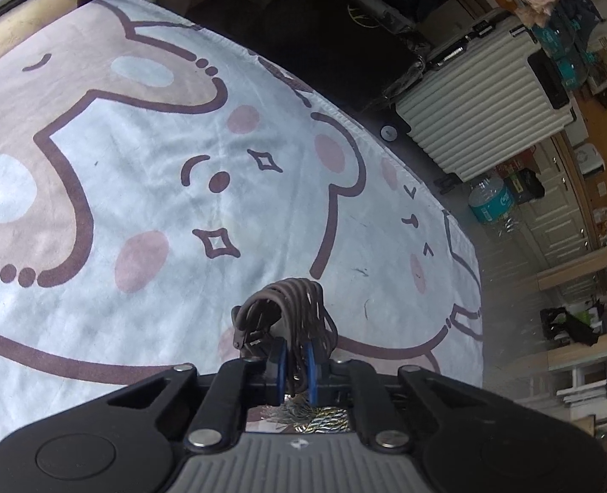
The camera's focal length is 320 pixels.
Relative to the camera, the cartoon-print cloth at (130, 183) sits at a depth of 7.7 inches.
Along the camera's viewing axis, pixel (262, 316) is 6.2 inches out.
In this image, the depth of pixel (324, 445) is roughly 2.2 inches.
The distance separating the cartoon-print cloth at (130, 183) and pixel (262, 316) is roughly 5.3 inches.
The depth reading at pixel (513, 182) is 44.9 inches.
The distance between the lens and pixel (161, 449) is 2.0 inches.
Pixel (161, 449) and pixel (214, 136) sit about 9.9 inches from each other.
